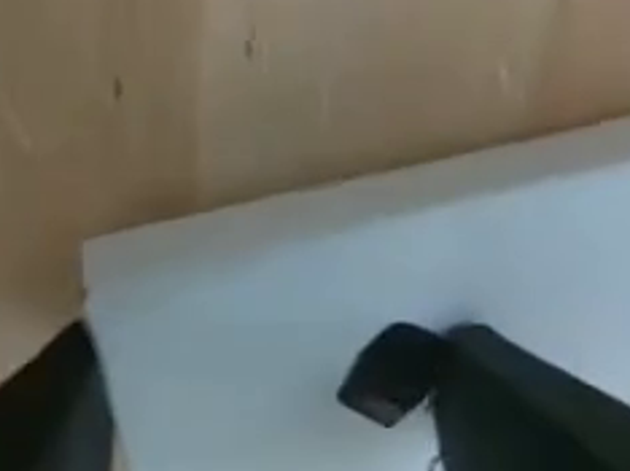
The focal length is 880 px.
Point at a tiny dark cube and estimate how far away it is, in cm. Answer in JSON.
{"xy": [383, 386], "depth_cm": 10.0}
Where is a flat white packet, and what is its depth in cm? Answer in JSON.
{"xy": [617, 302], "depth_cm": 10.3}
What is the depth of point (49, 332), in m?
0.114
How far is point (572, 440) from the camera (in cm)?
7.5
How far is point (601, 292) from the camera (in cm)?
10.3
